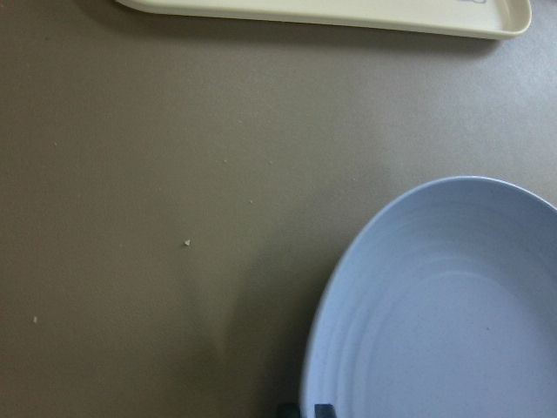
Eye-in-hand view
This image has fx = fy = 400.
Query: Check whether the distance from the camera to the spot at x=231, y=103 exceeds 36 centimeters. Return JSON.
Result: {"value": false}
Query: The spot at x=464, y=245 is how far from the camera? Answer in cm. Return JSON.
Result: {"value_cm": 22.5}
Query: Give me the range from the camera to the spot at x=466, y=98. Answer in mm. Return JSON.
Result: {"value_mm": 267}
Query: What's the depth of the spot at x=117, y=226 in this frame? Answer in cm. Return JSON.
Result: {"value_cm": 17.2}
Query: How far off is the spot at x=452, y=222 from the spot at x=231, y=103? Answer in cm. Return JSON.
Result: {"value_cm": 13.3}
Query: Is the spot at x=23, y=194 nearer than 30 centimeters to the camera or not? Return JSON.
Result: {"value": true}
